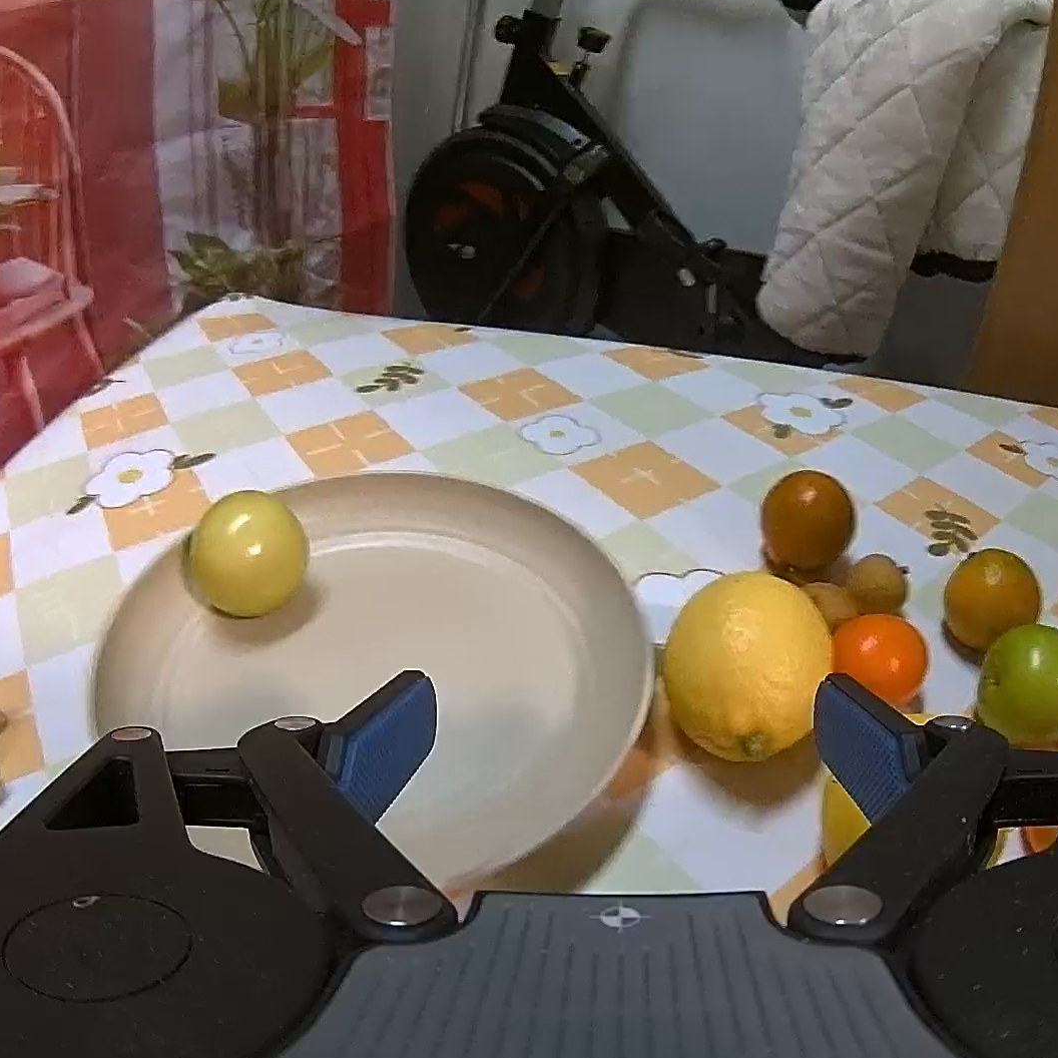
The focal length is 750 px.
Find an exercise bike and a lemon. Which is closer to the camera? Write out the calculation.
Exercise bike: pixel (514, 239), depth ≈ 124.6 cm
Lemon: pixel (747, 655), depth ≈ 22.1 cm
Depths: 22.1 < 124.6
Closer: lemon
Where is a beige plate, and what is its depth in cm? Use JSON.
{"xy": [464, 583], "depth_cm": 29.1}
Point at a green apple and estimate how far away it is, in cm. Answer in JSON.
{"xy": [1037, 678], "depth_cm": 23.2}
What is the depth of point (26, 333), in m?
0.64
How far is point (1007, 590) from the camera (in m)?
0.27
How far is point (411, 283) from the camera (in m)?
1.44
